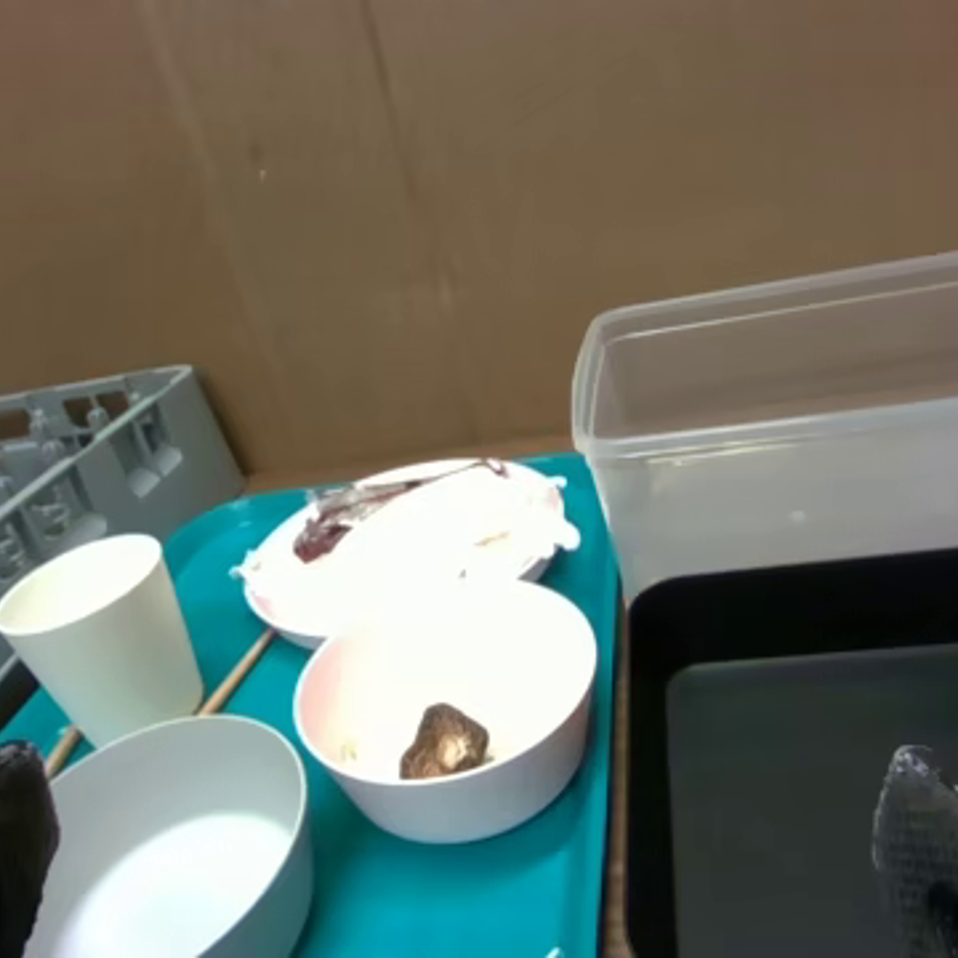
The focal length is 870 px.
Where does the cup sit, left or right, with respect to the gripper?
Left.
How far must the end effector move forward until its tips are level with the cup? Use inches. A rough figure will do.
9in.
